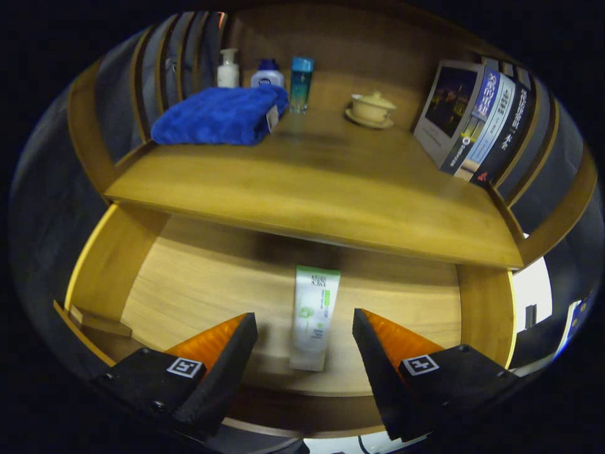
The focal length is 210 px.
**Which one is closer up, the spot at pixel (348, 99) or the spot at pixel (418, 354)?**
the spot at pixel (418, 354)

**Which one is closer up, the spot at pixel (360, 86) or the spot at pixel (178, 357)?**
the spot at pixel (178, 357)

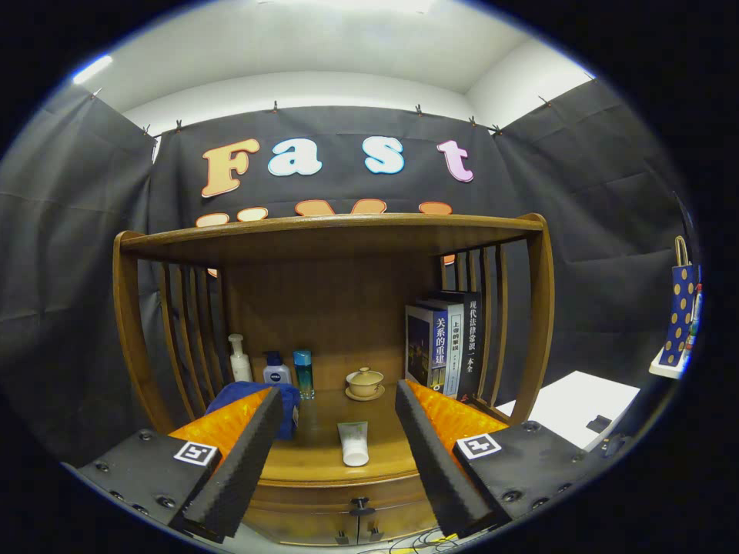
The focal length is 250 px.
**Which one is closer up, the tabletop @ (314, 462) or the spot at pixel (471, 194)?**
the tabletop @ (314, 462)

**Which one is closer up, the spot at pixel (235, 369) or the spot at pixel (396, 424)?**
the spot at pixel (396, 424)

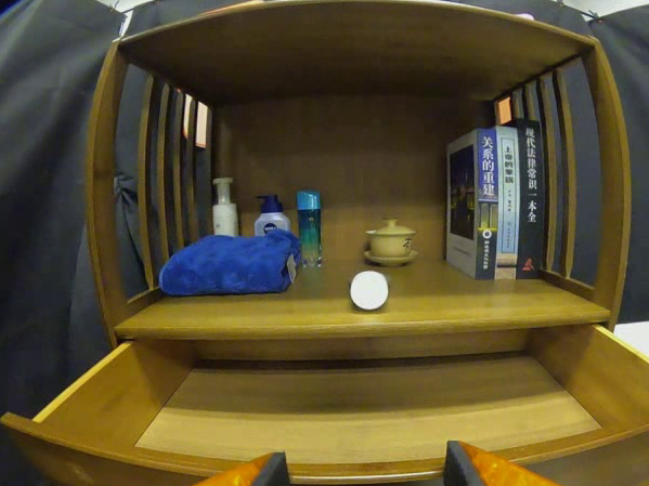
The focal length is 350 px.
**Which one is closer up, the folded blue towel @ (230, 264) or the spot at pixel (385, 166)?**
the folded blue towel @ (230, 264)

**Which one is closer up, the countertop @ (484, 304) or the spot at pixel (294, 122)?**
the countertop @ (484, 304)

